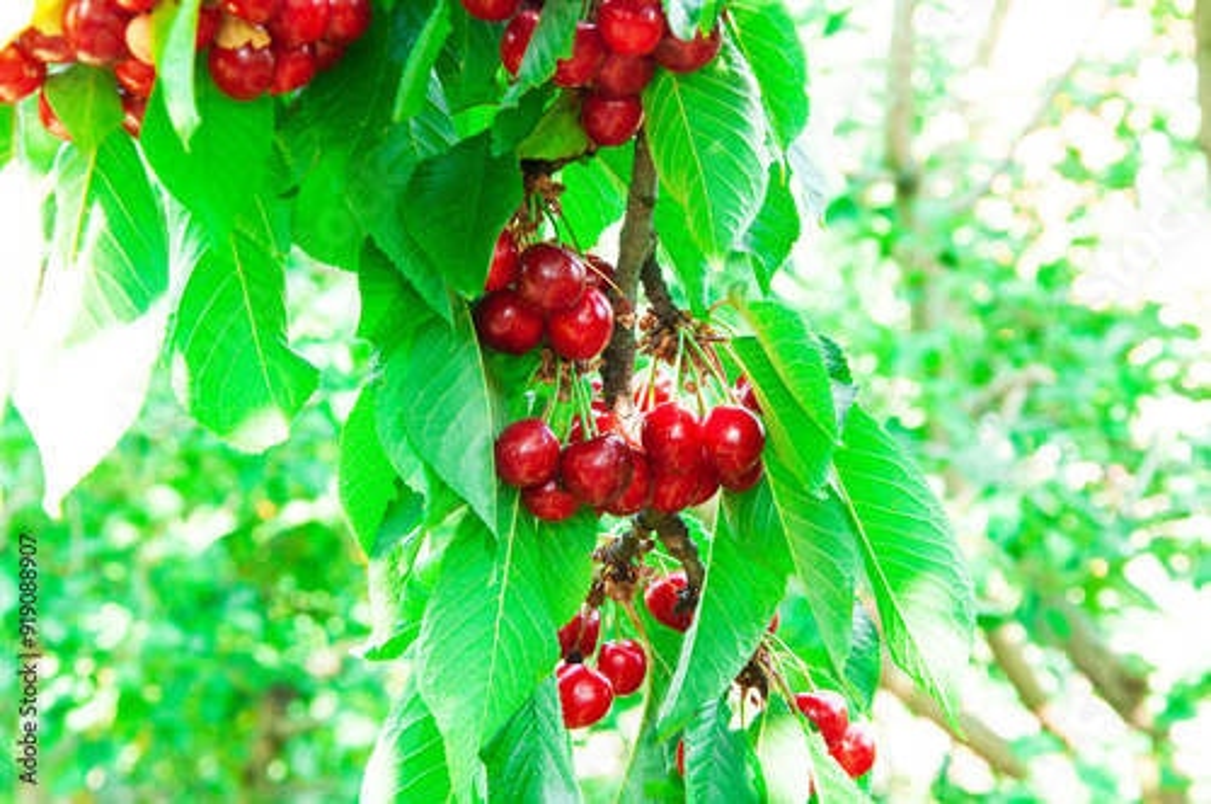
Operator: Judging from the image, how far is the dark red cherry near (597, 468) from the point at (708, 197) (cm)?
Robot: 8.7
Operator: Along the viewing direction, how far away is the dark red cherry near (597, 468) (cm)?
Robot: 47.9
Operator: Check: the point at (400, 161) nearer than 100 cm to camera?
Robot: yes
